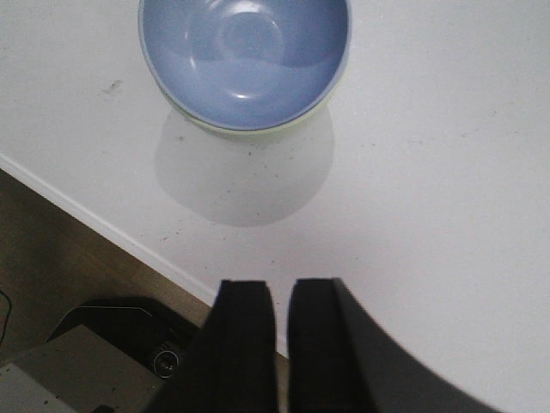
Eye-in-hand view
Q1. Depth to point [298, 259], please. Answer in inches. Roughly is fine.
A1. 12 inches.

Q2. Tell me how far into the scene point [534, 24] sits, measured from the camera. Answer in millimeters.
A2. 348 millimeters, roughly.

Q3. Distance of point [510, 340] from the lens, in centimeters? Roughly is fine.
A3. The depth is 28 centimeters.

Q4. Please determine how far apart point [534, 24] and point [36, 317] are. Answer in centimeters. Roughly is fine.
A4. Best guess: 125 centimeters.

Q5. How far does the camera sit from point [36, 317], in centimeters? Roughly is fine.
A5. 115 centimeters, roughly.

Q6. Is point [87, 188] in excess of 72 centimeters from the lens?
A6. no

